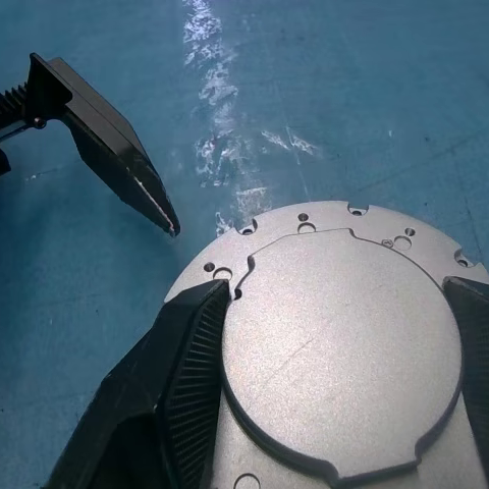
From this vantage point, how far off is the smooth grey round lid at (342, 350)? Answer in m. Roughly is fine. I'd say 0.09 m.
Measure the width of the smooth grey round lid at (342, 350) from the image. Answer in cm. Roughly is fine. About 5 cm.
